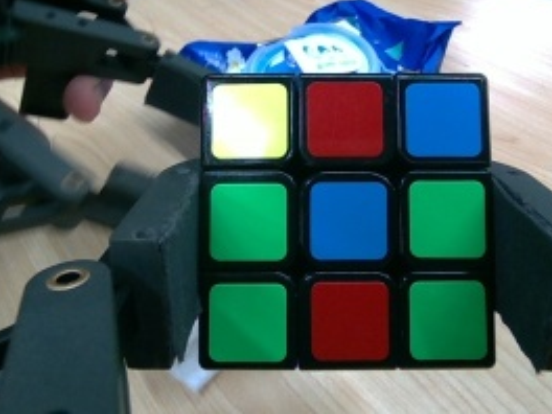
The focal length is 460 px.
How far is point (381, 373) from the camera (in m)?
0.188
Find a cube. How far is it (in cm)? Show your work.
Pixel: (346, 220)
Edge pixels: (346, 76), (346, 366)
Apparent size = 366 - 76 = 290 px
Real size ~ 5.5 cm
Depth = focal length * real size / apparent size = 460 * 5.5 / 290 = 8.7 cm
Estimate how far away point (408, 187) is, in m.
0.085
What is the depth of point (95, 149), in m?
0.290
